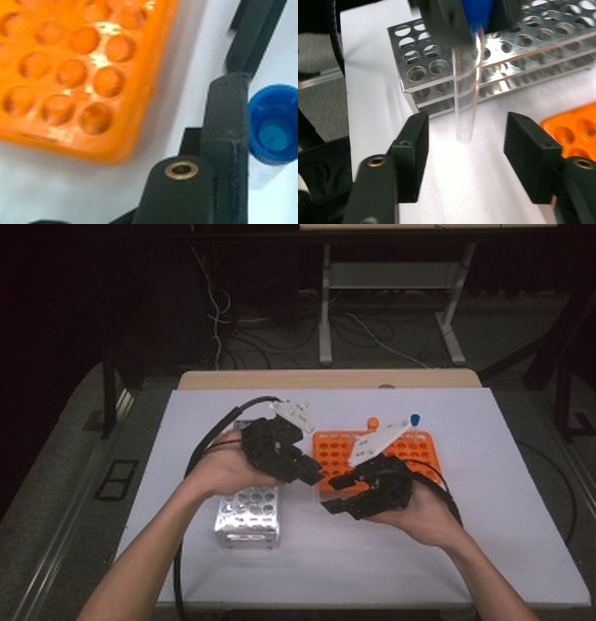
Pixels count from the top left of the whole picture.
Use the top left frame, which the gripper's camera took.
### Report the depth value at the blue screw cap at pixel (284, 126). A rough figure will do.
10 cm

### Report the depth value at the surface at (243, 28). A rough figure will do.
14 cm

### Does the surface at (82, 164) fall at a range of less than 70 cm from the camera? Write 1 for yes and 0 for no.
1

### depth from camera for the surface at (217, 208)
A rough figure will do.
8 cm

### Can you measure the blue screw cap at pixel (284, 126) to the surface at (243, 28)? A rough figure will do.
5 cm

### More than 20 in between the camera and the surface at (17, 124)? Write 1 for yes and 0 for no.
0

